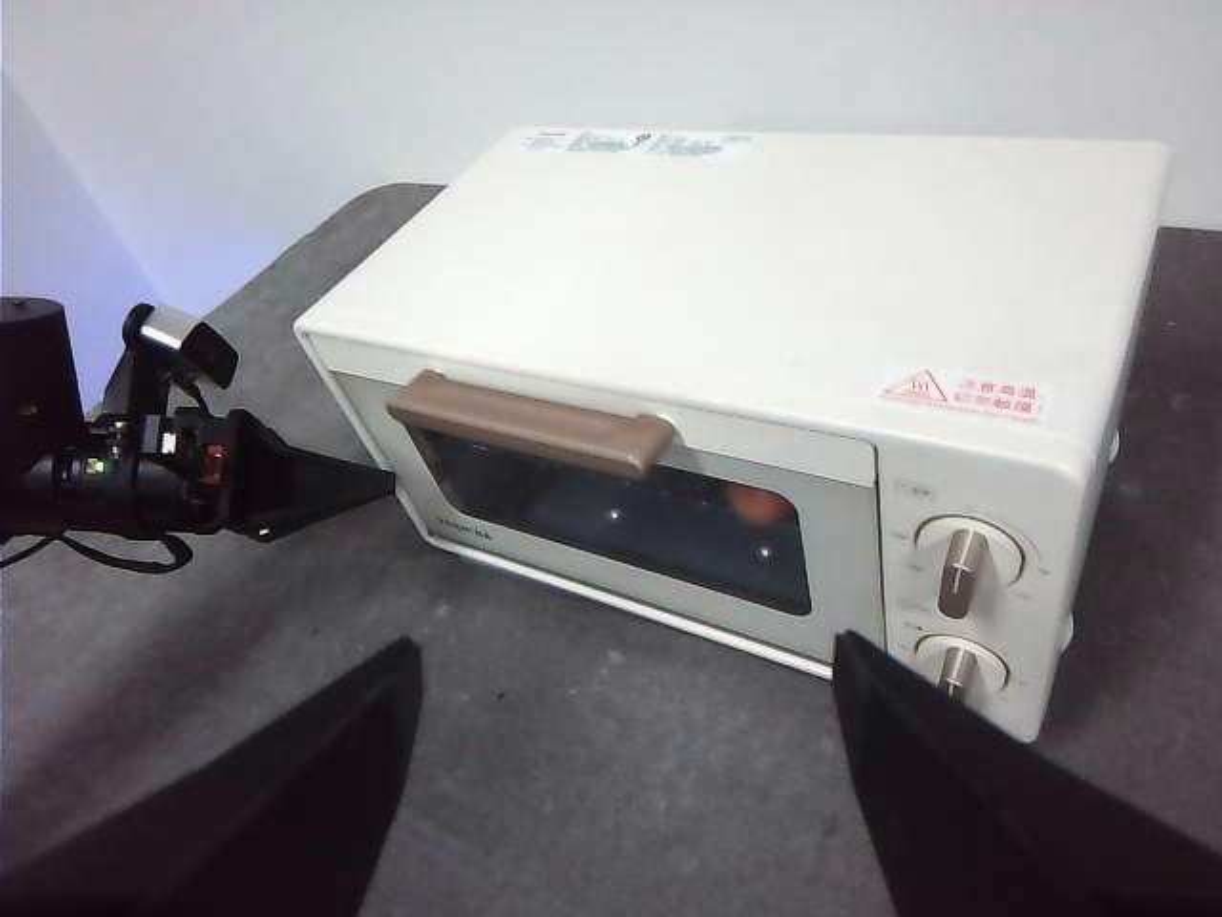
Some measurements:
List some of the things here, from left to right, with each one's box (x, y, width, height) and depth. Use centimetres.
1. white toaster oven: [296, 128, 871, 611], 31.4 cm
2. orange round object: [726, 483, 68, 42], 37.6 cm

